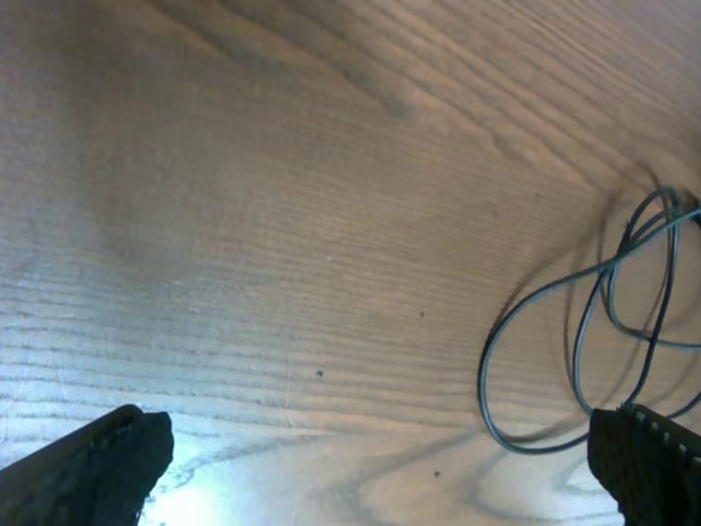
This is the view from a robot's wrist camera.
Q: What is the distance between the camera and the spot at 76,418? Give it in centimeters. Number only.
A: 21.4
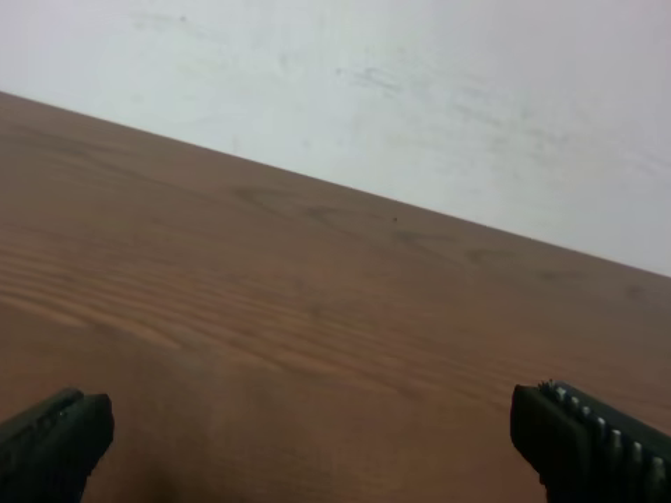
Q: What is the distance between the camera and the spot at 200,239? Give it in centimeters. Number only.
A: 42.0
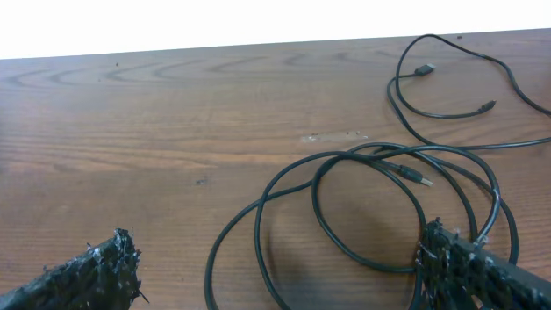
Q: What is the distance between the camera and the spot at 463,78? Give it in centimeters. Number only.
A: 43.6
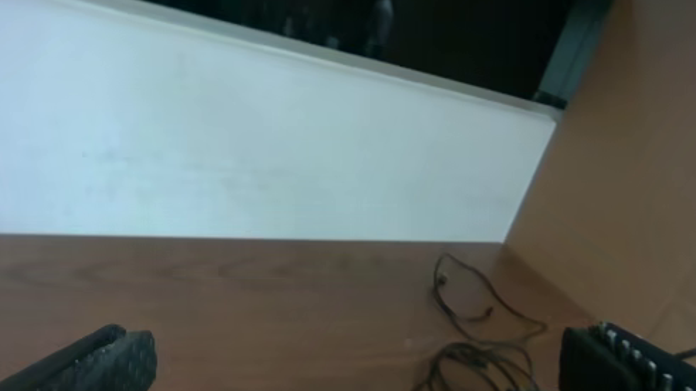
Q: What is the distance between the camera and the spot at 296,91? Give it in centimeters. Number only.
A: 80.1
